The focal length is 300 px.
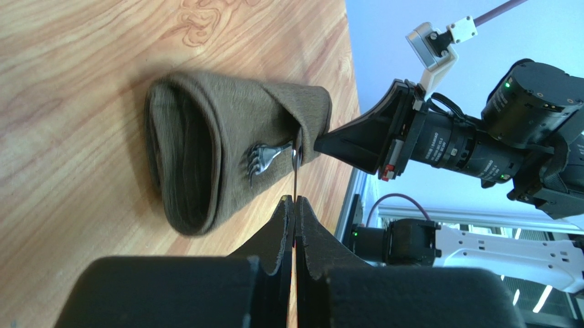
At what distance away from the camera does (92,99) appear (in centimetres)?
12.7

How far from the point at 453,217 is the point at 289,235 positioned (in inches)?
34.58

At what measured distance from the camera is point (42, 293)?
0.364 feet

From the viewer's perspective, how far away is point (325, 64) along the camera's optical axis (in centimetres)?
42.4

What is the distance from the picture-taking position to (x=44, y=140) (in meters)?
0.11

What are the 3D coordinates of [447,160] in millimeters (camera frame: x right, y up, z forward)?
(156, 7, 304)

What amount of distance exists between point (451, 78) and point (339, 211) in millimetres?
353

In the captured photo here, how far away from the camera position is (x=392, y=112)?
304 mm

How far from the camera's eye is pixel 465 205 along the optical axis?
32.06 inches

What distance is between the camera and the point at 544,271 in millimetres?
422

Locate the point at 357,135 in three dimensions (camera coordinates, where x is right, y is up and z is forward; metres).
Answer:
(0.068, 0.034, 0.330)

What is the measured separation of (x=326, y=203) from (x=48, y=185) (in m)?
0.36

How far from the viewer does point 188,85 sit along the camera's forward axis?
15.5 centimetres

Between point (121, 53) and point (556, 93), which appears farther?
point (556, 93)

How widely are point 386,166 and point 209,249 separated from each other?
20.1 cm

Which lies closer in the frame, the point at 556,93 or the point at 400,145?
the point at 556,93

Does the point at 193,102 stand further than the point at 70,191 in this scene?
Yes

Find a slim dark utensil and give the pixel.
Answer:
(295,179)
